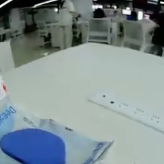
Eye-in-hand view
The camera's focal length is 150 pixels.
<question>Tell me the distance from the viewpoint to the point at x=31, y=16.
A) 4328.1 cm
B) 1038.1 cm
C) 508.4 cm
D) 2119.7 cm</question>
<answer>C</answer>
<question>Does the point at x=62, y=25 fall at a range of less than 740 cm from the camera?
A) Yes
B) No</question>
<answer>A</answer>
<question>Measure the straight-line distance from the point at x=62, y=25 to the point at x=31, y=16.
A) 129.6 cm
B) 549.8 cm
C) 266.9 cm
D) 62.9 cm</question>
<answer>C</answer>
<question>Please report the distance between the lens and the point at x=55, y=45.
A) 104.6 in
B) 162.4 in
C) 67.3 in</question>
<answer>B</answer>
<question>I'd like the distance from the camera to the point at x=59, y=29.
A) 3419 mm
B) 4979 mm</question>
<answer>A</answer>
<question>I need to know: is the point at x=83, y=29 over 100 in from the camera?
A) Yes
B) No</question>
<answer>A</answer>
